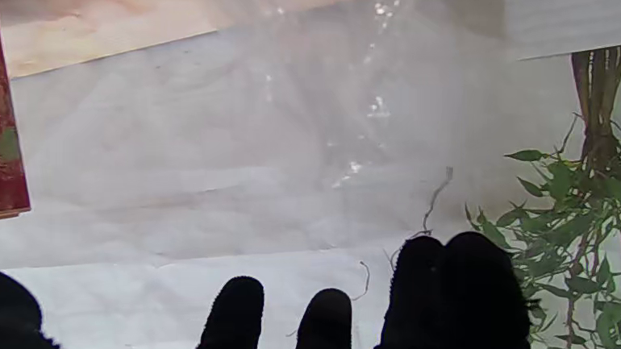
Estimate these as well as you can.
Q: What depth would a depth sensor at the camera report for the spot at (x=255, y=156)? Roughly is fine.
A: about 492 mm
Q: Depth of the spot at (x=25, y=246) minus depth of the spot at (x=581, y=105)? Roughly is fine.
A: about 87 mm
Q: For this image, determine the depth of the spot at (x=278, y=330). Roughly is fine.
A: about 463 mm
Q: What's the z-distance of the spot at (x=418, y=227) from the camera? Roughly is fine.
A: about 447 mm
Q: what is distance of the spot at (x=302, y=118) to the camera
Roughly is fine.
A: about 487 mm
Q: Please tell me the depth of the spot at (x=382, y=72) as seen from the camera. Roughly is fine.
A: about 477 mm
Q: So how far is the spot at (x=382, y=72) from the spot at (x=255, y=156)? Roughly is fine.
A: about 162 mm
